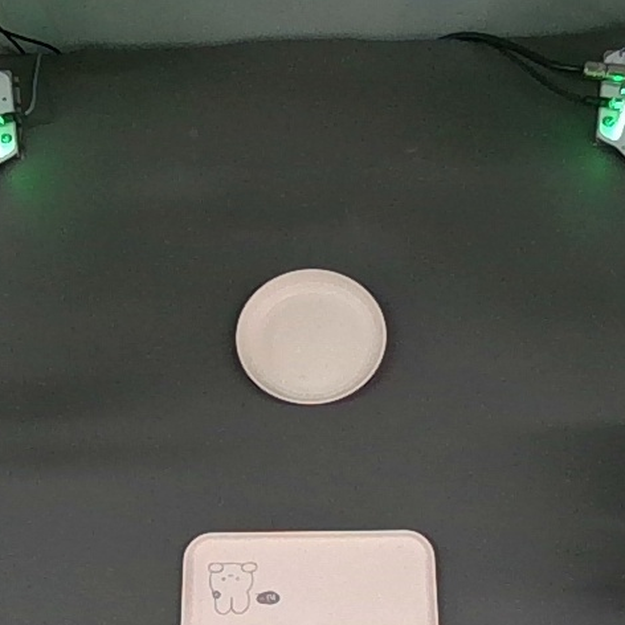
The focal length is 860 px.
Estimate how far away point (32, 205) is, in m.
1.25
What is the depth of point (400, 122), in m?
1.26
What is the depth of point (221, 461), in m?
1.11
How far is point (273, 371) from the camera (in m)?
1.14
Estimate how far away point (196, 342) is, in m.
1.17
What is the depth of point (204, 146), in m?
1.26
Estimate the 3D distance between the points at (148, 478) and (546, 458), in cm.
50.3
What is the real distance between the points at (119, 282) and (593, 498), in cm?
69.1
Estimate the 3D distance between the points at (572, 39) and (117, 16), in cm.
69.5
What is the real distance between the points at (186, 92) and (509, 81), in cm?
48.5
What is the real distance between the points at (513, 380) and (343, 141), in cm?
43.8
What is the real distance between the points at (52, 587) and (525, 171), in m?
0.86
